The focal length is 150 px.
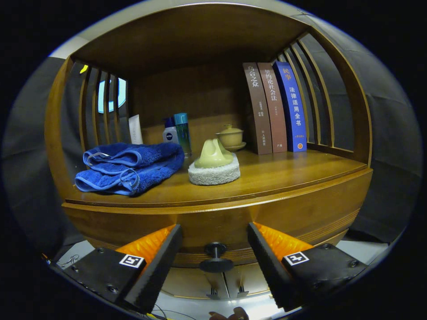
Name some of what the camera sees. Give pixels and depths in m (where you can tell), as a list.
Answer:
- saucer [240,146]: 0.382 m
- pale yellow handle [215,164]: 0.185 m
- folded blue towel [128,167]
- light floor [202,307]
- white tube [135,128]: 0.385 m

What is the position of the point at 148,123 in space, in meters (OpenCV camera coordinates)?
(-0.228, -0.146, 0.463)

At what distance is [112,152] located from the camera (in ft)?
0.810

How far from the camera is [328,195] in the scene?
122 mm

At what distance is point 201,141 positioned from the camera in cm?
47.7

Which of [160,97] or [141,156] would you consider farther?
[160,97]

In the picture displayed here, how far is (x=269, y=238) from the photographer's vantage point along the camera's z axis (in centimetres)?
9.6

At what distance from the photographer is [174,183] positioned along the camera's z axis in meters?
0.205

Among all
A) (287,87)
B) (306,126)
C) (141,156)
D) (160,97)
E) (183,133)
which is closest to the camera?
(141,156)

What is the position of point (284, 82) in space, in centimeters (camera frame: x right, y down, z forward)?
(16.0, -20.7, 26.0)

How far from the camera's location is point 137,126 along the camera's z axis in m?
0.385

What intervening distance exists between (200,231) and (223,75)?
513 mm

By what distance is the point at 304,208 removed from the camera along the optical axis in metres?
0.124

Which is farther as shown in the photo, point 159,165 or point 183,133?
point 183,133

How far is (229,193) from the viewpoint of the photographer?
14.8 cm

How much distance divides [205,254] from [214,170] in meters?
0.118

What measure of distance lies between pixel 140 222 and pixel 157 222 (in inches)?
0.84

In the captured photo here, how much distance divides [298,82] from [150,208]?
0.444 meters
